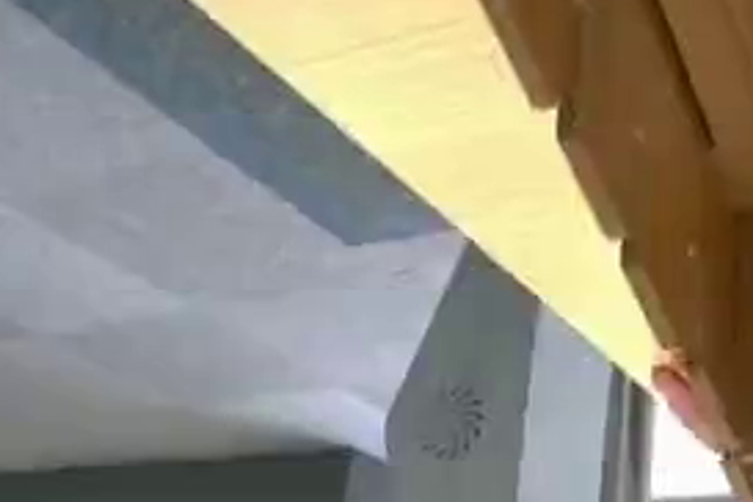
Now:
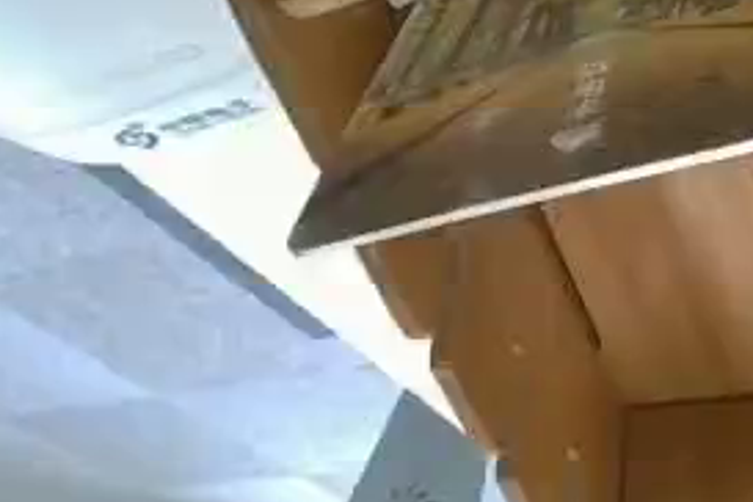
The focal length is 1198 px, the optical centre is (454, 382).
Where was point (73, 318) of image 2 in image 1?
[110, 233]
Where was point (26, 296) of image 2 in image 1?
[62, 211]
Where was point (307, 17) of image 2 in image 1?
out of view
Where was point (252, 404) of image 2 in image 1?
[291, 315]
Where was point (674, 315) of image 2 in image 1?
out of view
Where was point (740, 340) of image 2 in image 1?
out of view
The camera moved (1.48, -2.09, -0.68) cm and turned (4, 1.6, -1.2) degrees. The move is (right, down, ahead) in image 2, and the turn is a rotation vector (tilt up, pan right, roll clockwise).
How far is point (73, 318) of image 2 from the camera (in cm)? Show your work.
Same point in image 1: (110, 233)
Lens distortion: small
Without the rotation = (110, 233) rotated by (-4, -1.6, 1.2) degrees = (78, 309)
Parallax in y = 309 - 318 = -9 px, too small to triangulate
Estimated depth ≈ 234.2 cm
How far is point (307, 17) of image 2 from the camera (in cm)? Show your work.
Same point in image 1: out of view, so can't triangulate
Estimated depth ≈ 15.9 cm
